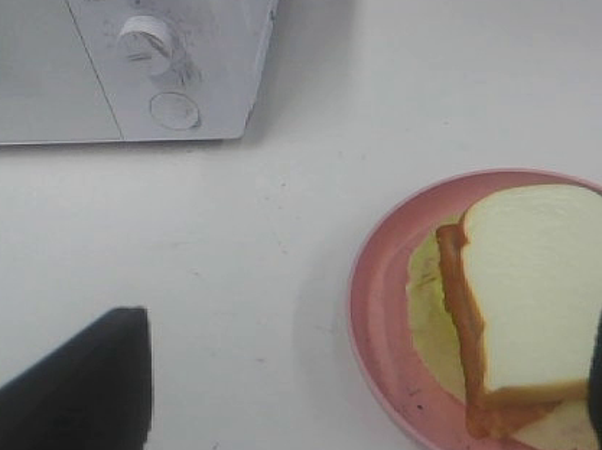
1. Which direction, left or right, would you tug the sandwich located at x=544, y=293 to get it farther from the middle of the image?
Right
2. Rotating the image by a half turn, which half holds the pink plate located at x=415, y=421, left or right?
Left
